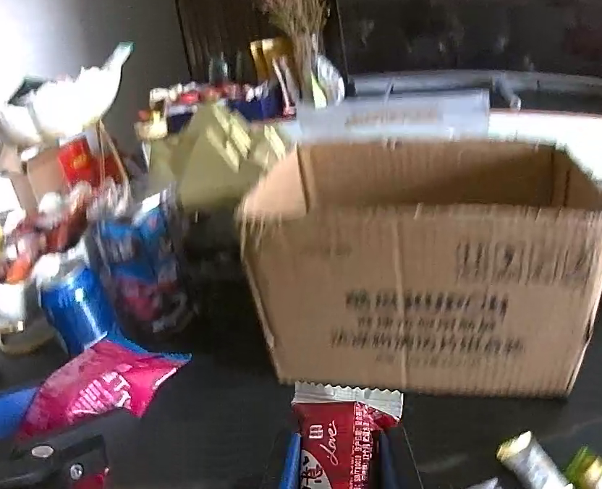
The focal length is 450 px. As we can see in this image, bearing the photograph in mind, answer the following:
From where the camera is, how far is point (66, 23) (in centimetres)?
232.5

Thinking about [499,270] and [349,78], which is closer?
[499,270]

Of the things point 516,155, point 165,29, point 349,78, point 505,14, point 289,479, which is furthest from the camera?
point 165,29

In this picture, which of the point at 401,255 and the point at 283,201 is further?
the point at 283,201

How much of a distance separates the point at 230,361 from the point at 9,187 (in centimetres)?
231.9

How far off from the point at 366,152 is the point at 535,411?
25.5 cm

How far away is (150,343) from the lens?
0.43 meters

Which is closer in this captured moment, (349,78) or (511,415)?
(511,415)

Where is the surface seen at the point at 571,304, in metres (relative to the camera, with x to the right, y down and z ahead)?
(0.168, 0.032, 0.239)

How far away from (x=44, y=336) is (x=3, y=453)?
1.535 feet

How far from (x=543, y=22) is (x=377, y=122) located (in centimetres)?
129.9

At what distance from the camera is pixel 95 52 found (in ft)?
8.53

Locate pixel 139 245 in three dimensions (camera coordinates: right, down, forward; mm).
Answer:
(-150, -3, 397)

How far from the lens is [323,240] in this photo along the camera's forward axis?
269 millimetres

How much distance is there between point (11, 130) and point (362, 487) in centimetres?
53.6

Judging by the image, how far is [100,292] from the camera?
0.38 m

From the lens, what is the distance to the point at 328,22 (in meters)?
1.47

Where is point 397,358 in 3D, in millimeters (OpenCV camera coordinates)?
(69, 80, 304)

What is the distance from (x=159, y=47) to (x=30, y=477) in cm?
367.5

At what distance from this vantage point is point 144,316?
433mm

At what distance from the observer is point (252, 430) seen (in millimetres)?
315

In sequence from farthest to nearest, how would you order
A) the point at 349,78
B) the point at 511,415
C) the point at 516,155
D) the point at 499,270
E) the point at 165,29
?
the point at 165,29, the point at 349,78, the point at 516,155, the point at 511,415, the point at 499,270

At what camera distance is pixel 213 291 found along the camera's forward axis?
1.361 ft
